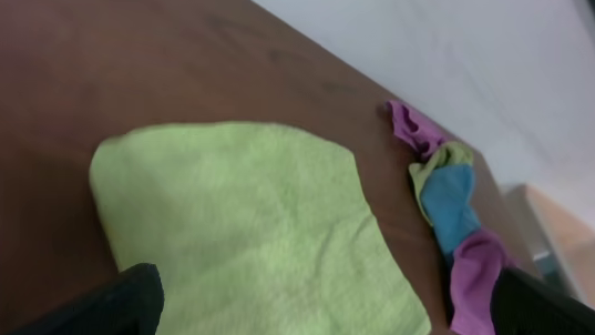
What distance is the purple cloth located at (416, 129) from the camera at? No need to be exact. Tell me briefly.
69 centimeters or so.
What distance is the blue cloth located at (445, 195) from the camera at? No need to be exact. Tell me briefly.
58 centimeters or so.
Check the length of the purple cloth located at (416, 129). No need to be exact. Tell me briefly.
It's 13 centimeters long.
